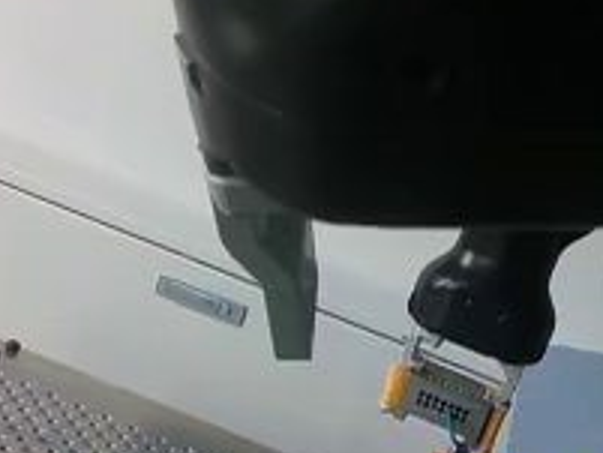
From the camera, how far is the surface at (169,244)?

114.6 cm

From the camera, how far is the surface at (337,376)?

112.9 cm

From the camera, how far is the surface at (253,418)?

114.2 cm

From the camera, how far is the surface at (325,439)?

113.5 cm

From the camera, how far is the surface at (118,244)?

115.0 cm

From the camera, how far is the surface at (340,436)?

113.3 cm

